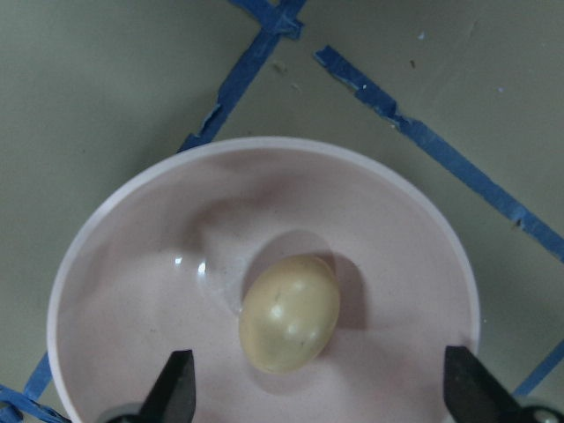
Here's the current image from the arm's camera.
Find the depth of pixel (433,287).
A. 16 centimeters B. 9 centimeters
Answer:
A
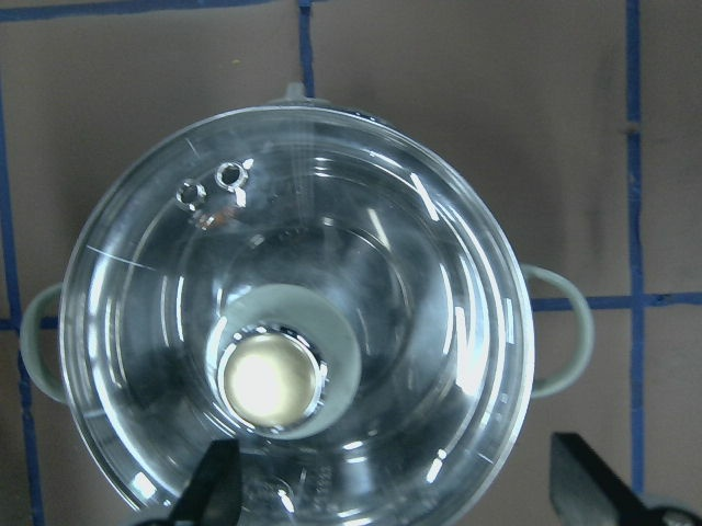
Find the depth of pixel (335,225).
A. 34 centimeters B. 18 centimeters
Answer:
A
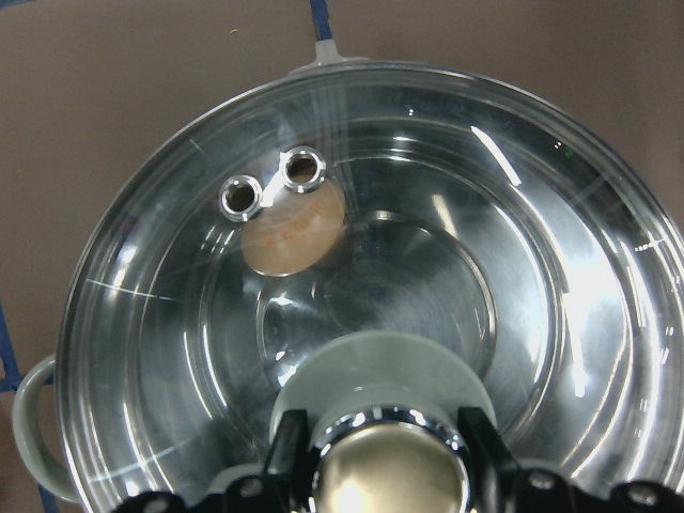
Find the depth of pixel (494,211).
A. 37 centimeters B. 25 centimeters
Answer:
B
